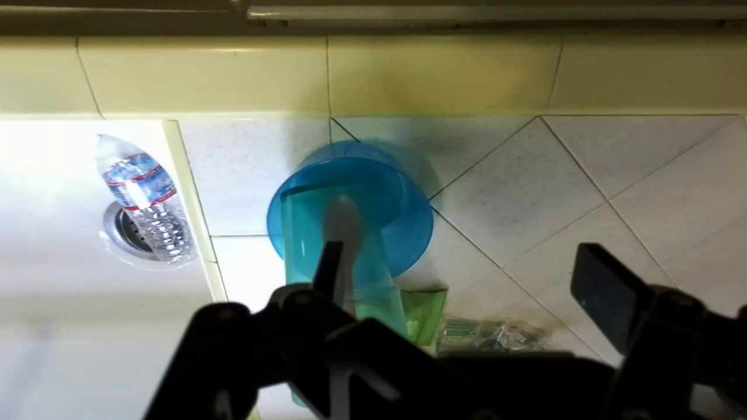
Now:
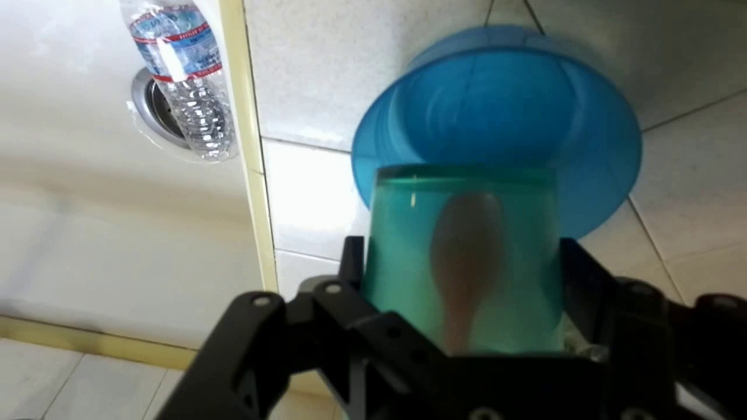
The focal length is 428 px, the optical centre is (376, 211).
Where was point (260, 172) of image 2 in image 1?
[214, 261]
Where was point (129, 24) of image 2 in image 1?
[103, 174]
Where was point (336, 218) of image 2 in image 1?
[274, 284]
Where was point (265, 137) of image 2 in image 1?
[213, 236]
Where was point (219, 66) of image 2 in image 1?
[174, 192]
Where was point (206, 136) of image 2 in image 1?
[170, 246]
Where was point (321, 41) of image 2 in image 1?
[238, 171]
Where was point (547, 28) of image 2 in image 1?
[361, 140]
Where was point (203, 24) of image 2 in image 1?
[158, 166]
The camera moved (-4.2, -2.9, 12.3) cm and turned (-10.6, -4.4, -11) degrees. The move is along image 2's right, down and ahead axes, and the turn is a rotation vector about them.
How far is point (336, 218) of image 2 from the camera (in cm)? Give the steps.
In image 1: (274, 284)
Lens distortion: small
With the camera's turn undone = (274, 284) rotated by (10.6, 4.4, 11) degrees = (305, 187)
Shift in x = 305 - 336 = -31 px
Pixels from centre = 305 - 376 = -71 px
Depth = (focal length × move right - pixels from centre × move ahead) / shift = (428 × (-4.2) - (-71) × 12.3) / (-31) = (-1797.6 - (-873.3)) / (-31) = -924.3 / (-31) = 29.8 cm
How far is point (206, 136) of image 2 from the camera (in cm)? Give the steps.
In image 1: (170, 246)
Lens distortion: small
With the camera's turn undone = (170, 246) rotated by (10.6, 4.4, 11) degrees = (212, 131)
Shift in x = 212 - 206 = 6 px, too small to triangulate
Depth ≈ 43.0 cm
